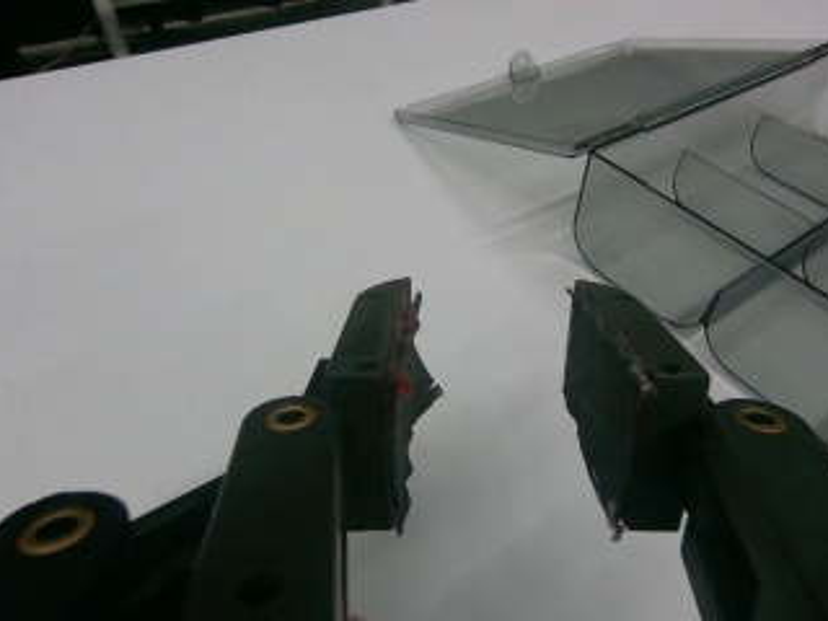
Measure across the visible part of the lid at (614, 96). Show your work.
Physical size ≈ 16.5 cm
Edges: (402, 121), (767, 79)
Apparent size = √((767 − 402)² + (121 − 79)²) = 367 px
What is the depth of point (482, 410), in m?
0.170
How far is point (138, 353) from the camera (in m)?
0.180
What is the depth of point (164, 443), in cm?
15.8
